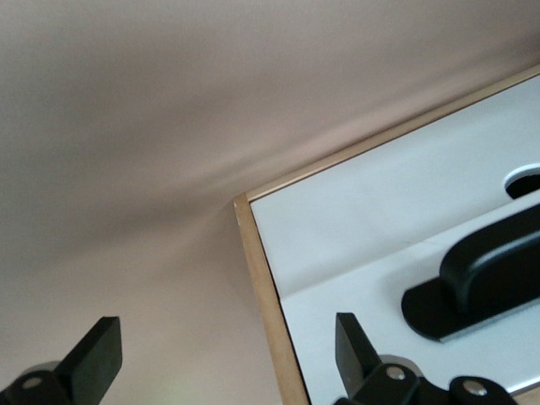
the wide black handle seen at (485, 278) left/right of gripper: right
